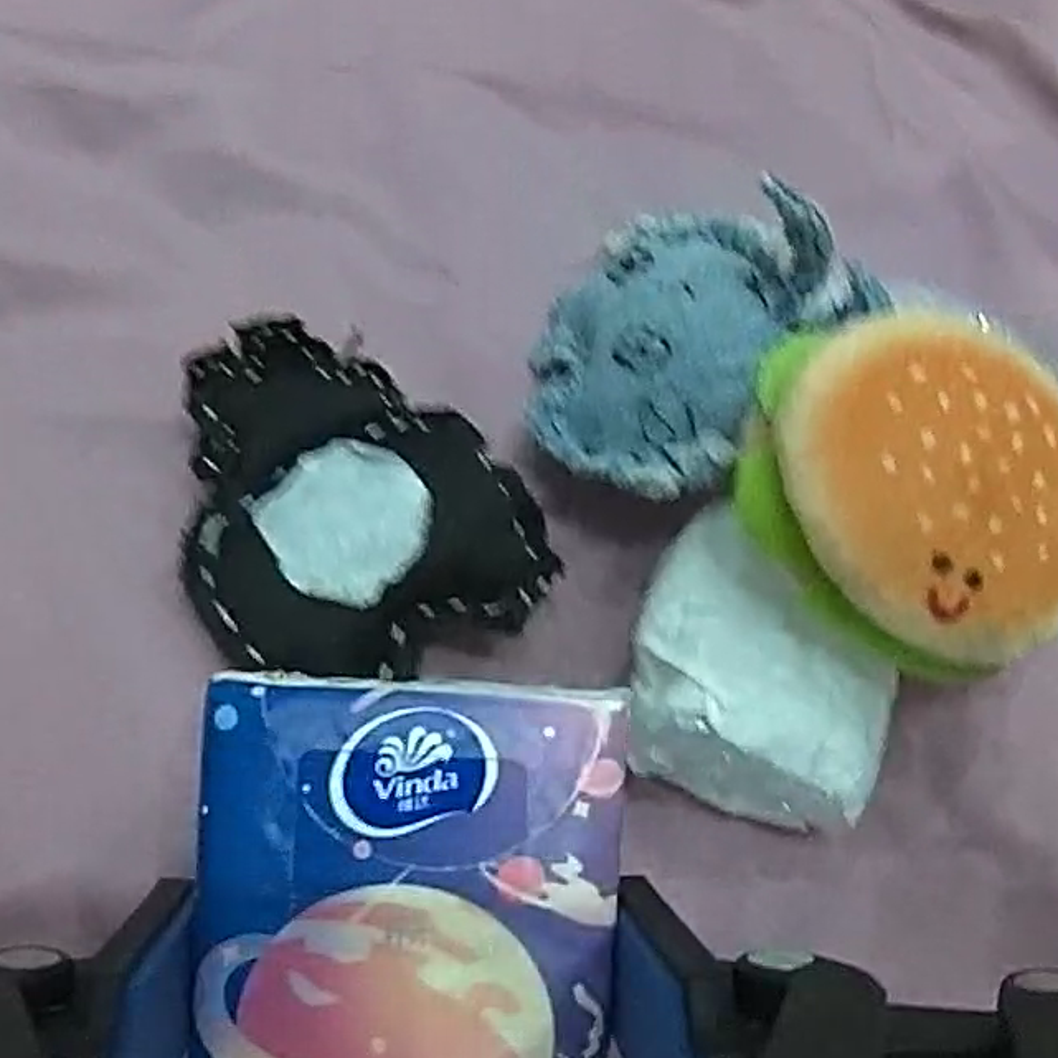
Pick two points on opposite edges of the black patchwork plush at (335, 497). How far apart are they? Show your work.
True span: about 5.4 cm
Edge pixels: (204, 496), (534, 501)
Span in pixels = sqrt((534 - 204)^2 + (501 - 496)^2) = 330 px
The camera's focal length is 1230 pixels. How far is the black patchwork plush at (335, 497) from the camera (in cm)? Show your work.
Depth = focal length * true span / span in pixels = 1230 * 5.4 / 330 = 20.1 cm
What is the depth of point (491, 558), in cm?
19.4
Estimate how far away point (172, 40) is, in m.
0.244
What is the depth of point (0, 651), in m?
0.194
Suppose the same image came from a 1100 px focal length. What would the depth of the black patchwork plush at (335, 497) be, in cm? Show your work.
Depth = focal length * true span / span in pixels = 1100 * 5.4 / 330 = 18.0 cm
